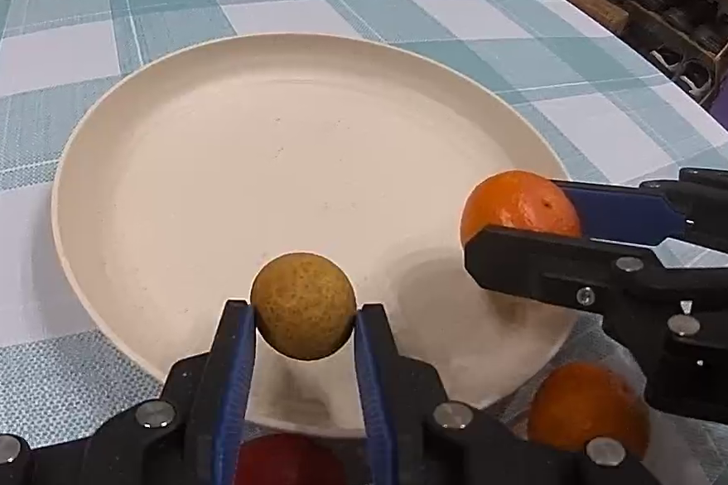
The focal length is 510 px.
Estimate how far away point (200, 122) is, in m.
0.250
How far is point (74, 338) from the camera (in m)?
0.167
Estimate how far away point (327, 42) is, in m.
0.284
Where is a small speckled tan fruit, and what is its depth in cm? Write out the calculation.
Position in the image: (302, 306)
Edge pixels: (291, 254), (318, 359)
Size in pixels = √((318 - 291)² + (359 - 254)²) = 108 px
True size ≈ 2.9 cm
Depth = focal length × true size / size in pixels = 510 × 2.9 / 108 = 13.7 cm
